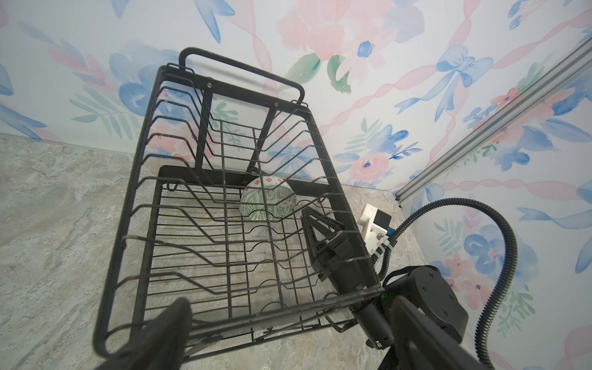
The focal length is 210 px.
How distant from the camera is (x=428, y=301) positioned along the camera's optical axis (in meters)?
0.22

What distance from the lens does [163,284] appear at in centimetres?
33.3

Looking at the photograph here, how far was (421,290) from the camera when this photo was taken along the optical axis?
0.747 ft

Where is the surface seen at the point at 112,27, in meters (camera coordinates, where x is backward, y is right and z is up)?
(-0.292, -0.252, 0.216)

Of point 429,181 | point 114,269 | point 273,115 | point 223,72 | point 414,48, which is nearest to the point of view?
point 114,269

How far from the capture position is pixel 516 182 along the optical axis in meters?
0.55

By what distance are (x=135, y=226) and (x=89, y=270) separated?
81 mm

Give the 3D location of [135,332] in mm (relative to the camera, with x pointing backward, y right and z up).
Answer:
(-246, -185, -158)

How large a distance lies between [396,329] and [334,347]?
374 mm

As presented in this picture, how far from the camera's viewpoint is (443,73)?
0.45 m

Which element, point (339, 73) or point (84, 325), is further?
point (339, 73)

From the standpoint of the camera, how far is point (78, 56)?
309 millimetres

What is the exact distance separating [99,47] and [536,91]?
0.91 metres

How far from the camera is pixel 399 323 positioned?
8.8 cm

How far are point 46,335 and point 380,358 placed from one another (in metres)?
0.53

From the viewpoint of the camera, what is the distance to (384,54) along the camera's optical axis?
39.9 centimetres

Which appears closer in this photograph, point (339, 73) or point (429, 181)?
point (339, 73)

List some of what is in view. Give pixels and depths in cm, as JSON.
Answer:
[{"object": "black dish rack", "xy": [198, 175], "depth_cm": 40.2}]
